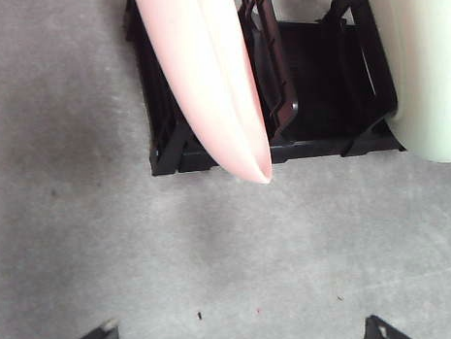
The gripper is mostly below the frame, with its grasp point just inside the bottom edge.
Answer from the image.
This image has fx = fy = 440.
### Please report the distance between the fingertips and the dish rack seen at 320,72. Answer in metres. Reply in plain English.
Straight-line range from the fingertips to the dish rack seen at 320,72: 0.298 m.

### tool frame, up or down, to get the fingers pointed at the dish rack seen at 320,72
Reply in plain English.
In the tool frame, the vertical direction toward the dish rack seen at 320,72 is up.

